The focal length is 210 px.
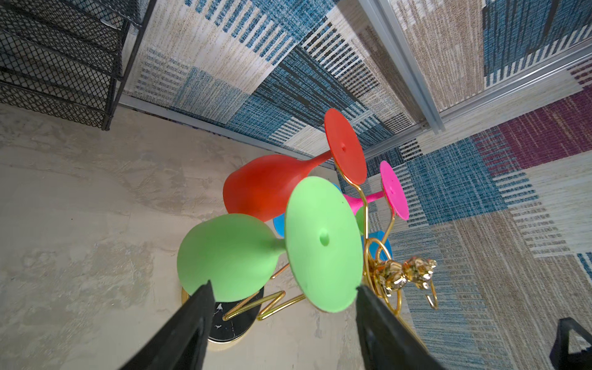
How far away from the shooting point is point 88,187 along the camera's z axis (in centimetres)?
29.5

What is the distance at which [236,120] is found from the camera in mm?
532

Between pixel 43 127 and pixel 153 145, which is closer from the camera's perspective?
pixel 43 127

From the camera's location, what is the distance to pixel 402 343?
0.065m

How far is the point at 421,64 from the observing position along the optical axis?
1.545 feet

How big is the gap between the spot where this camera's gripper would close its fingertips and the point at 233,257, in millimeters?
84

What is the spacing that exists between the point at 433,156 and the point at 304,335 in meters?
0.653

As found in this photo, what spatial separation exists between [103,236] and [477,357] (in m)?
0.919

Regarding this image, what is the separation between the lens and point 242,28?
336 millimetres

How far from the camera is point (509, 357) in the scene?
0.532 meters

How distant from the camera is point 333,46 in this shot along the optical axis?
15.54 inches

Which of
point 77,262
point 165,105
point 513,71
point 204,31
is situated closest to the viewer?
point 77,262

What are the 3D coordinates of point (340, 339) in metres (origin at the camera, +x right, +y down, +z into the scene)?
(0.153, 0.402, 0.556)

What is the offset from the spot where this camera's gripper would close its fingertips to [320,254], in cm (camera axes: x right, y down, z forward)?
(2.2, -0.8, 3.1)

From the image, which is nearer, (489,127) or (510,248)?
(510,248)

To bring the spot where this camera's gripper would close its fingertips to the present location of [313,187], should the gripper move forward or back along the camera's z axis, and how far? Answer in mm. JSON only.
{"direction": "forward", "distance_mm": 41}

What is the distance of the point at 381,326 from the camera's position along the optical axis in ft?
0.248

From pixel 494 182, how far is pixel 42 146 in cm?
97.2

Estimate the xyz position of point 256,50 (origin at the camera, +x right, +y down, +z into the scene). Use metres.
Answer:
(-0.050, -0.217, 0.376)

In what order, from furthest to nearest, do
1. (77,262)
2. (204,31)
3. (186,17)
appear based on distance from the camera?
1. (204,31)
2. (186,17)
3. (77,262)

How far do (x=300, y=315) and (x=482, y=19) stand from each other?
676mm

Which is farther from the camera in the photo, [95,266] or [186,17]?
[186,17]

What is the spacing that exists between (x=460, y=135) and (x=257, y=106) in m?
0.642

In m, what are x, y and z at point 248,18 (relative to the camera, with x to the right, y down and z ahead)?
(-0.056, -0.235, 0.325)

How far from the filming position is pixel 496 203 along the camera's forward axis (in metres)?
0.579

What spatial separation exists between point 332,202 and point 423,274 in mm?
98

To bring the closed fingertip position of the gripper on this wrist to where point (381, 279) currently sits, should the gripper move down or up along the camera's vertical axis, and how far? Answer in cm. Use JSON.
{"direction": "down", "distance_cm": 3.4}
